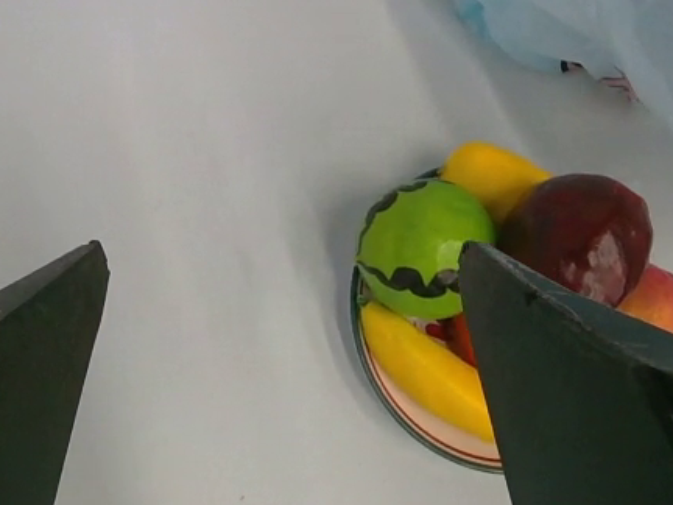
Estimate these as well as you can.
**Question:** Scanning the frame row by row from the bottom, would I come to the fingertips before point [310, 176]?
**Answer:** Yes.

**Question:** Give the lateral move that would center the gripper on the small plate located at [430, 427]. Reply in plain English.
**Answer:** Relative to the jaws, the side-to-side position of the small plate located at [430, 427] is 91 millimeters to the right.

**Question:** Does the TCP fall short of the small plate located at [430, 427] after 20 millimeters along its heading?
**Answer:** yes

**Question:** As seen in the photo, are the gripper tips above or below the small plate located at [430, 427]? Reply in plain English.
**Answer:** In the photo, the gripper tips are above the small plate located at [430, 427].

